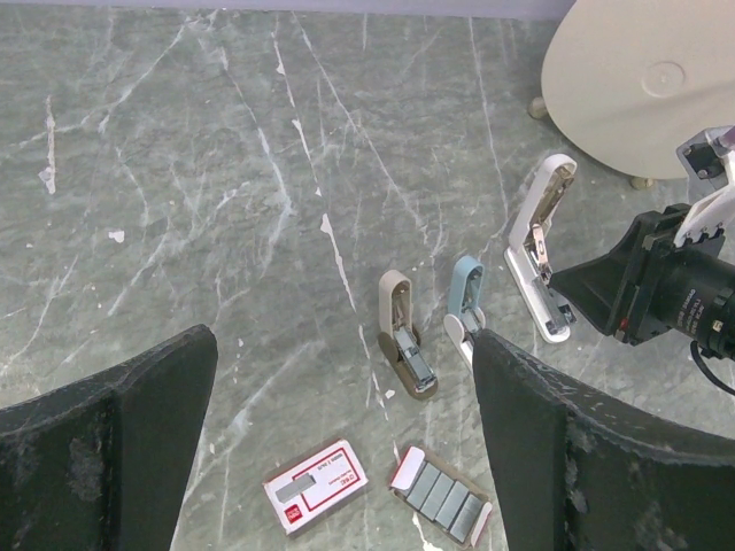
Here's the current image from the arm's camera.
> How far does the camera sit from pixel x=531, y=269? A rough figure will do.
about 48 centimeters
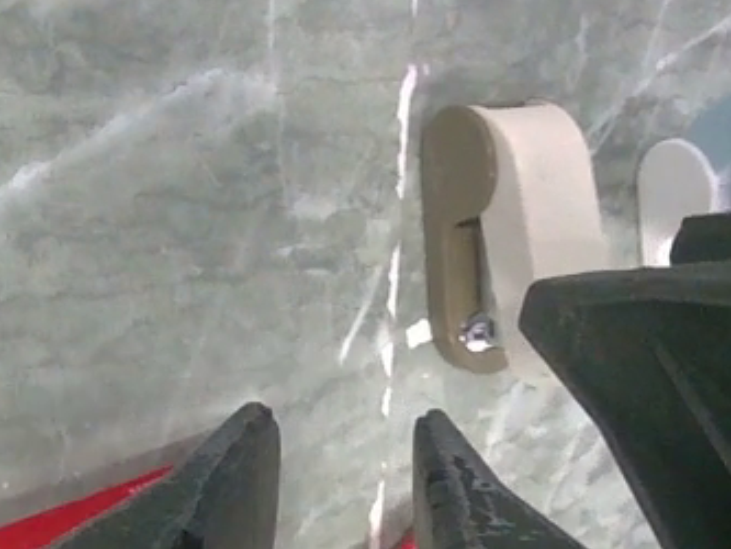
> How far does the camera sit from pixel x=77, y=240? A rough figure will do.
about 19 centimeters
